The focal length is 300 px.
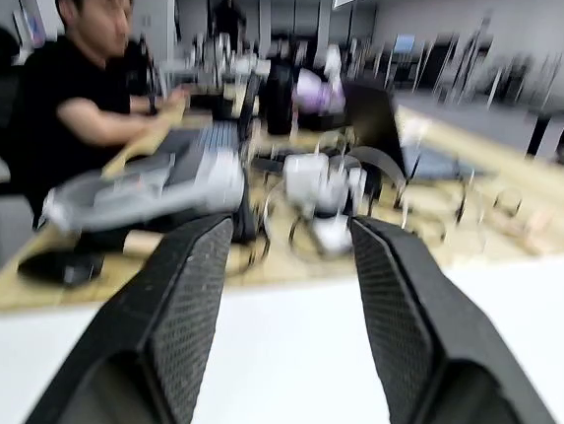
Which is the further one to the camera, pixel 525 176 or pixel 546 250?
pixel 525 176

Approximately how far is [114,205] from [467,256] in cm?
52.8

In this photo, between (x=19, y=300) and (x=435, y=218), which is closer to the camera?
(x=19, y=300)

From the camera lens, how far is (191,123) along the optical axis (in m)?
1.149

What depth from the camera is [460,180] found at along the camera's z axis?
693mm

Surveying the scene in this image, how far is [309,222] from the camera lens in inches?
19.91

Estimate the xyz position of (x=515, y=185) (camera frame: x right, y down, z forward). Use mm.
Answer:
(543, -60, 679)

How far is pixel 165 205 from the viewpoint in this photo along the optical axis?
43.7 centimetres

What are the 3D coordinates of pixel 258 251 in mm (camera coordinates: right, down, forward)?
(-37, 61, 460)

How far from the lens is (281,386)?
0.917 feet

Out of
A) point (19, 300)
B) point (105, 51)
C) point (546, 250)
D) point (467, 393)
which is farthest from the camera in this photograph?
point (105, 51)

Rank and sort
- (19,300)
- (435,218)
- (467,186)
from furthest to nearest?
(467,186), (435,218), (19,300)

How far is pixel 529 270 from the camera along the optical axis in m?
0.412

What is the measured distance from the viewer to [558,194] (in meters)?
0.638

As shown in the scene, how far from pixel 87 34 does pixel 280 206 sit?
819 millimetres

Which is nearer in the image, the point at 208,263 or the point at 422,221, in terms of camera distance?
the point at 208,263

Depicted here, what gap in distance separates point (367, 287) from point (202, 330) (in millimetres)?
45

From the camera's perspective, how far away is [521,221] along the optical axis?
53.7cm

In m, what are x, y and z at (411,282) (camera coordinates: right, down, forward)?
(0.027, 0.014, 0.060)

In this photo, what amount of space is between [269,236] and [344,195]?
0.468ft

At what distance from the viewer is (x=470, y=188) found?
26.01 inches

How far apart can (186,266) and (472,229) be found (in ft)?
1.909

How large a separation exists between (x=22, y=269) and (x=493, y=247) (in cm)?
68.1
